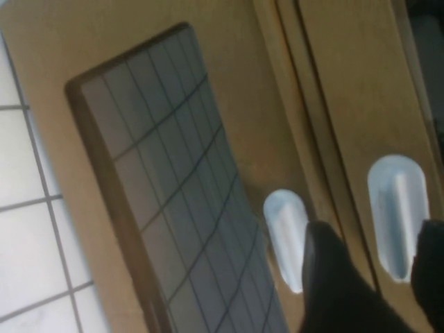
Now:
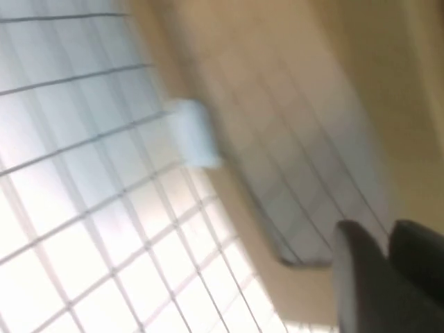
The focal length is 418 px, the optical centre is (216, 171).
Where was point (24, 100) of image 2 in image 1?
out of view
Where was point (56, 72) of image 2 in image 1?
out of view
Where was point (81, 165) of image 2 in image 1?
out of view
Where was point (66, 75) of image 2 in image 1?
out of view
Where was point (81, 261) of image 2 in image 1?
out of view
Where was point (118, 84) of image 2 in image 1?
out of view
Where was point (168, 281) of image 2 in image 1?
out of view
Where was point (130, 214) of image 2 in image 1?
out of view
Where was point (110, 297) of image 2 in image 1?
out of view
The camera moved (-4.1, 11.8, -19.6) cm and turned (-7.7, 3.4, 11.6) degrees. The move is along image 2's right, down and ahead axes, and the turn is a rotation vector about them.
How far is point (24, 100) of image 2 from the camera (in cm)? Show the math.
In image 1: out of view, so can't triangulate
Depth: about 29.7 cm
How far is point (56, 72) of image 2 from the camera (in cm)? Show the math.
In image 1: out of view, so can't triangulate
Depth: about 32.3 cm
